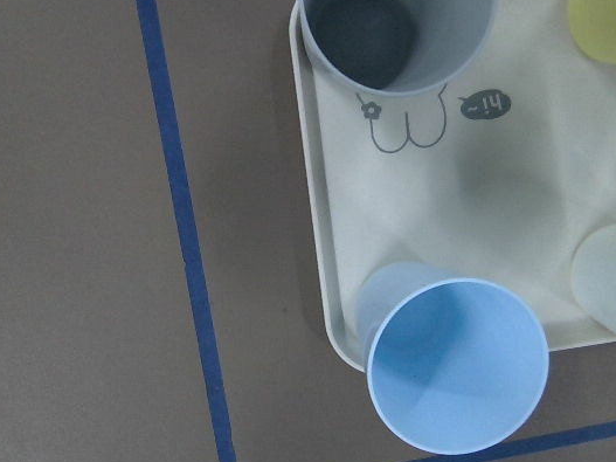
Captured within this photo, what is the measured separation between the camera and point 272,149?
29.1cm

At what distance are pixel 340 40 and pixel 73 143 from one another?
0.15 metres

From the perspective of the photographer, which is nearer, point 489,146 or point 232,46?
point 232,46

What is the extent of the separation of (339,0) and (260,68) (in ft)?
0.17

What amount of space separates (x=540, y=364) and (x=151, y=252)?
0.646 feet

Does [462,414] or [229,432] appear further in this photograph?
[229,432]

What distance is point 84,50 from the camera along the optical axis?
0.27 m

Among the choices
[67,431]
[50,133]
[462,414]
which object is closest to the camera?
[462,414]

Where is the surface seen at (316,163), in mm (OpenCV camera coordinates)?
(4, -36, 288)

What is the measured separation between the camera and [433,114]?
11.66 inches

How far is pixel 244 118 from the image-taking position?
28.7 cm

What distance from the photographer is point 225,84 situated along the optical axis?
28.3 centimetres

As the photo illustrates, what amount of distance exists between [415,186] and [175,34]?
151mm

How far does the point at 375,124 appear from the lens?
11.55 inches

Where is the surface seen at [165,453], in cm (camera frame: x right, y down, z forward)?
(-8.1, 12.6, 30.9)

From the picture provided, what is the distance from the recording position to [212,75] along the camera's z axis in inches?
11.08

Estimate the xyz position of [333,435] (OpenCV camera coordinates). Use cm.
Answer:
(1.5, 11.9, 31.9)

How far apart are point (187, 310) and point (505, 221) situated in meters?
0.18

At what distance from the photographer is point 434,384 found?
0.27m

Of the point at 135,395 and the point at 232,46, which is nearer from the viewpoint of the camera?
the point at 232,46

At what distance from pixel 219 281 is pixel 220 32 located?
0.13 meters

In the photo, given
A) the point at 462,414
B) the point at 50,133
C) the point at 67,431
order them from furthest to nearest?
the point at 67,431 > the point at 50,133 > the point at 462,414

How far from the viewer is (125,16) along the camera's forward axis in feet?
0.89
